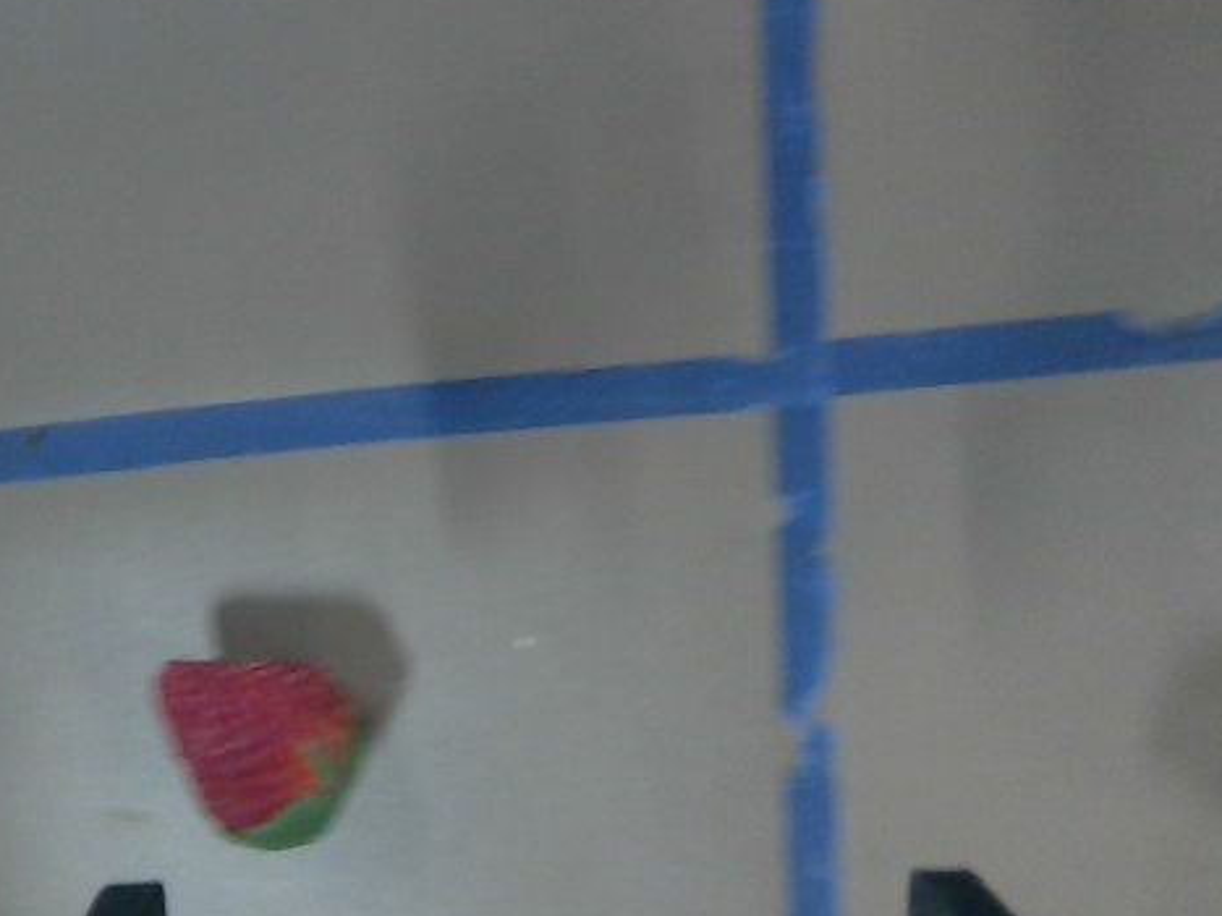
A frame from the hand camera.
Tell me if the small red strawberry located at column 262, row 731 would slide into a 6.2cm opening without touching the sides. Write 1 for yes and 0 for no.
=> 1
